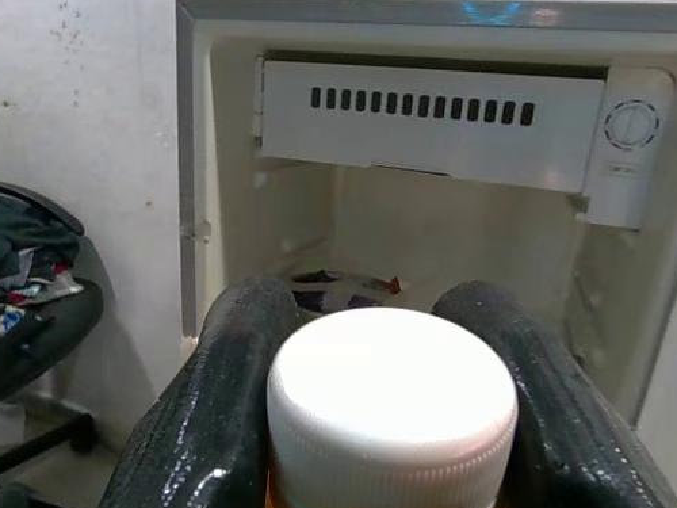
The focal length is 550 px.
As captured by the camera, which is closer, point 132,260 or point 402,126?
point 402,126

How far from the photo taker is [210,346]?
2.76 inches

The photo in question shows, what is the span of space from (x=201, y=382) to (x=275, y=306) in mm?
20

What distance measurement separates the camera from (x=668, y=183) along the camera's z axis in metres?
0.440

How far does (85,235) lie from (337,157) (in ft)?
2.292

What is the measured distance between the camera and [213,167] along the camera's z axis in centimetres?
51.2

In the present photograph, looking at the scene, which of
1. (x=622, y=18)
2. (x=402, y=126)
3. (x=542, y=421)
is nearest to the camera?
(x=542, y=421)

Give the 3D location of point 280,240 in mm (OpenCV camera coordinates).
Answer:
(-66, -15, 635)

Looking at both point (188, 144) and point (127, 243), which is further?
point (127, 243)

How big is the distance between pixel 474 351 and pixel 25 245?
42.46 inches

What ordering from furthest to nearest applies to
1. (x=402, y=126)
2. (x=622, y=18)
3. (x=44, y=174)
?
(x=44, y=174), (x=402, y=126), (x=622, y=18)

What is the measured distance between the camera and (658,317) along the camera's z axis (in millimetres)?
336

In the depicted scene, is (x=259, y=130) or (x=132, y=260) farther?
(x=132, y=260)

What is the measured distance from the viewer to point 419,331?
70 millimetres

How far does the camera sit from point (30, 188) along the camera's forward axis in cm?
106.8

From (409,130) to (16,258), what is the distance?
775mm

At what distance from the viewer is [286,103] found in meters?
0.549

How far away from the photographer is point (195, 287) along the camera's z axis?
0.535m

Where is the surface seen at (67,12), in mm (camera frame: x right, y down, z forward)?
(-454, -402, 925)

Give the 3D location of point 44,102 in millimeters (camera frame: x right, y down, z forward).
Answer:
(-532, -274, 993)

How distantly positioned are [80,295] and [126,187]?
9.12 inches

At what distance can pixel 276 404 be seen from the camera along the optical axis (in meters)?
0.060

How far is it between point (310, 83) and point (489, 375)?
51.5cm
